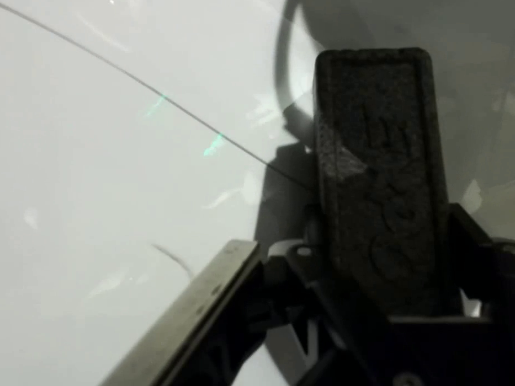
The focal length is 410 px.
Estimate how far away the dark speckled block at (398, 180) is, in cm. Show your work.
Physical size ≈ 4.7 cm
Endpoints: (320, 190), (444, 175)
Size in the image = √((444 - 320)² + (190 - 175)²) = 125 px
Distance = focal length × physical size / size in the image = 410 × 4.7 / 125 = 15.4 cm
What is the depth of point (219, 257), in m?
0.117
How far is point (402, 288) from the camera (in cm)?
14.1
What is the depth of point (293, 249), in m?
0.125
